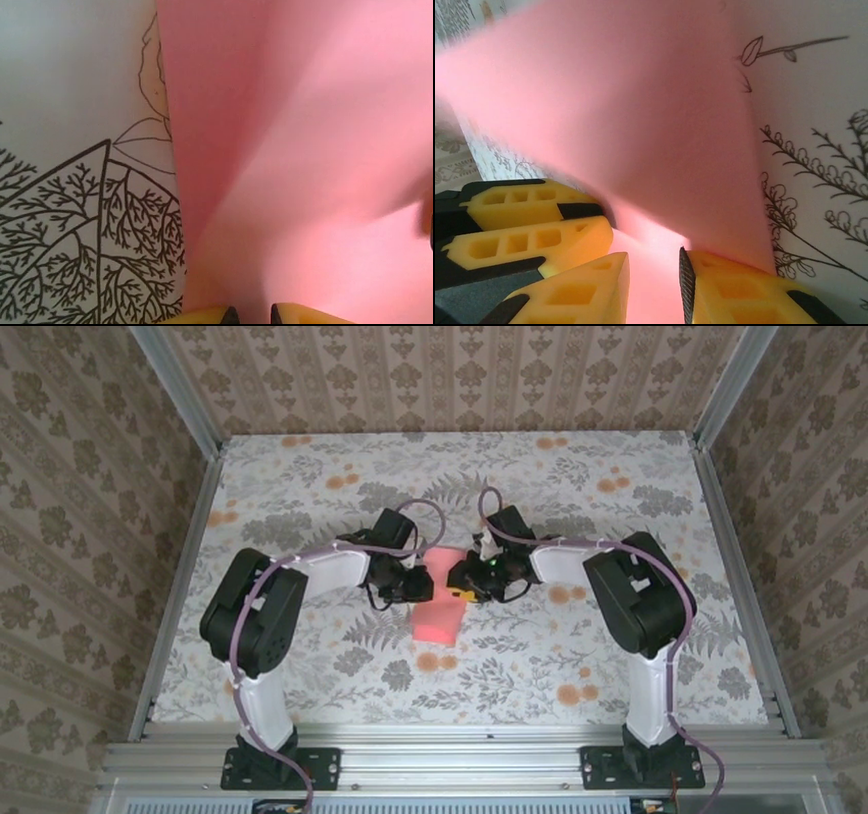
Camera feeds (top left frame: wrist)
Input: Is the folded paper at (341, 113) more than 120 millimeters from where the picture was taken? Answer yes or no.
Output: No
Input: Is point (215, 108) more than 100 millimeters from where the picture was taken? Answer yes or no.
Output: No
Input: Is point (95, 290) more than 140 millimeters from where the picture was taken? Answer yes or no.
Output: No
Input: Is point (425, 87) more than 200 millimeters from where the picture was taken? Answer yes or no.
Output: No
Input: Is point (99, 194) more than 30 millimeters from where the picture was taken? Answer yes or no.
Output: Yes
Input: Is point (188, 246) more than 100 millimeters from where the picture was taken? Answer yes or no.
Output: No
